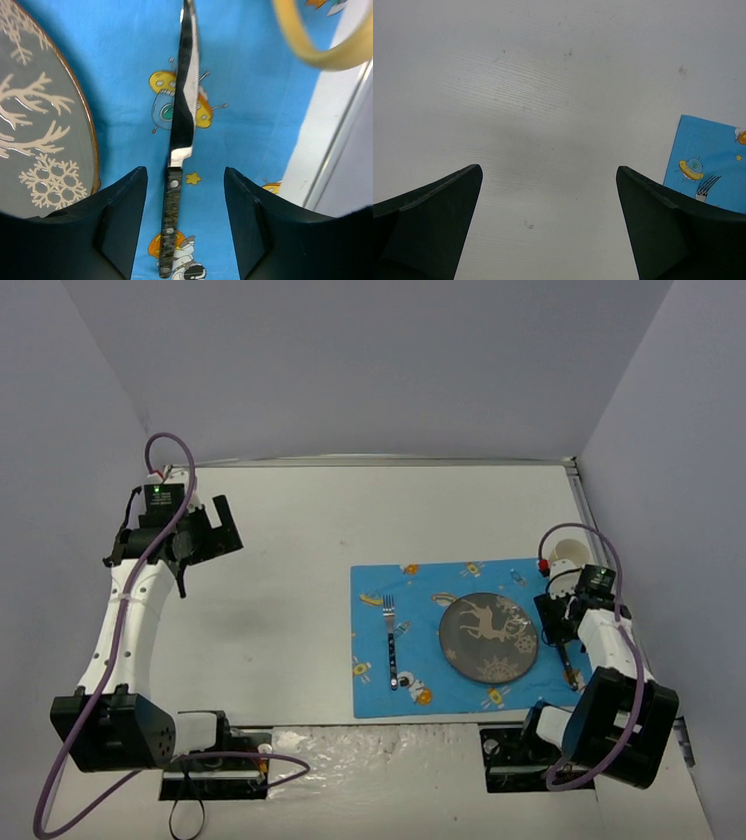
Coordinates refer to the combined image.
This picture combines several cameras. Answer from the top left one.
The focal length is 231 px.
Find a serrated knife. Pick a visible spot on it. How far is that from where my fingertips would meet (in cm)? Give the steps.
Where the fingertips would meet: pixel (184, 171), depth ~ 14.9 cm
Serrated knife: pixel (178, 139), depth ~ 15.5 cm
Ahead = object depth - fingertip depth = 15.5 - 14.9 = 0.6 cm
Right of the fingertips ~ -0.4 cm
Down from the fingertips ~ -2.0 cm
Total distance = sqrt(ahead**2 + right**2 + down**2) = sqrt(0.6**2 + (-0.4)**2 + (-2.0)**2) = 2.1 cm
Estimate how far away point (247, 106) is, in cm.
16.7
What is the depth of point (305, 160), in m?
0.20
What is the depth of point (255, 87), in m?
0.16
